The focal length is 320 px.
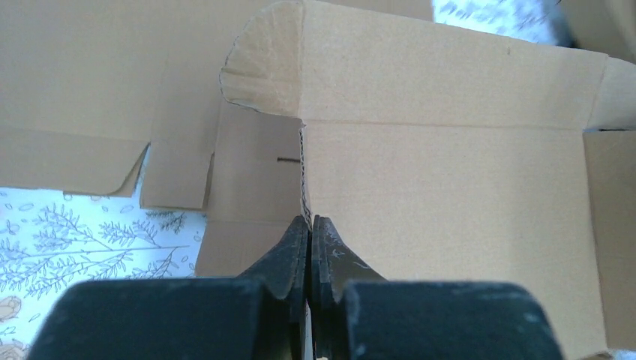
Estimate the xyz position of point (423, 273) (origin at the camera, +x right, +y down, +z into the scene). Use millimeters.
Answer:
(66, 58, 206)

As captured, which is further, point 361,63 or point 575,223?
point 575,223

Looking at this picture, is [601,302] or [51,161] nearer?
[601,302]

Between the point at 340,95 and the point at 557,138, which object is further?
the point at 557,138

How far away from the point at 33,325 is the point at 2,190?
0.12 m

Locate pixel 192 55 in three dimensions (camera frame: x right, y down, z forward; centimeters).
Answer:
(-13.1, -13.2, 33.0)

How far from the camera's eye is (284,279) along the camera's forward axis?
7.6cm

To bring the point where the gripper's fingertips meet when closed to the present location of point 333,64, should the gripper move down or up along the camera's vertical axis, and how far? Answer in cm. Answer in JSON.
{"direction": "up", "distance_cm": 8.1}

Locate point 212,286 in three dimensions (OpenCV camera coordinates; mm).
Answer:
(-11, 11, 33)

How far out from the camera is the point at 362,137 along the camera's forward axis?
188mm

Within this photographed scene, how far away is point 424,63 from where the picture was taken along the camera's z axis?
19.1 centimetres

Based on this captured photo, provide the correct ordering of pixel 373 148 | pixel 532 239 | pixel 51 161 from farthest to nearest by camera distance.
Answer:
pixel 51 161
pixel 532 239
pixel 373 148

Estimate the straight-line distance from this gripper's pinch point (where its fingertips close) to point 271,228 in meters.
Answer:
0.16

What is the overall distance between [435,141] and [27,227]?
1.110 feet

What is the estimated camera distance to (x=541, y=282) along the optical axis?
0.24 metres

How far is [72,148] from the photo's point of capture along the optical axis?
0.28m

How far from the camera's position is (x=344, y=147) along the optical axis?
7.24 inches

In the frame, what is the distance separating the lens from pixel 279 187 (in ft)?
1.03

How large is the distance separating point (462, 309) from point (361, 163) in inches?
6.30

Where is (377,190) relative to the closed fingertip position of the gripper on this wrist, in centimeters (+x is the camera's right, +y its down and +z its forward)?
(3.7, -1.4, 4.5)

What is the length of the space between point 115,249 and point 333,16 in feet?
0.87

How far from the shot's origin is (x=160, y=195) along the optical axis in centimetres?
28.3

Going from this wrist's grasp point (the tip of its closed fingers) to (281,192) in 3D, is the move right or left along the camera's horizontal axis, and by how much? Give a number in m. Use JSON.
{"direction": "left", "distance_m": 0.035}

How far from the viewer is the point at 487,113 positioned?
0.721 feet

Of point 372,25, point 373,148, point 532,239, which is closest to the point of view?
point 372,25

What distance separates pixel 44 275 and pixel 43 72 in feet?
0.60

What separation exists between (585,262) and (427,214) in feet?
0.50
